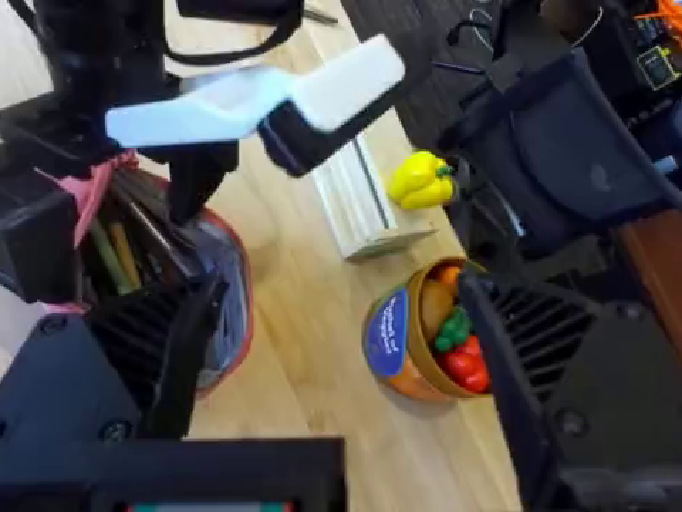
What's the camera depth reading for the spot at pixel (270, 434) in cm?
45.4
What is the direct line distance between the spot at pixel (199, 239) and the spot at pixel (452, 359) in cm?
25.1
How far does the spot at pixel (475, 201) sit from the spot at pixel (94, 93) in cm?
176.6
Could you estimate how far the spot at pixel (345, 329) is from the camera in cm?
53.7
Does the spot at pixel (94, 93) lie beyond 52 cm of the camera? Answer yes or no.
No.
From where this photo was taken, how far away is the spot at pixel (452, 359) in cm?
48.1
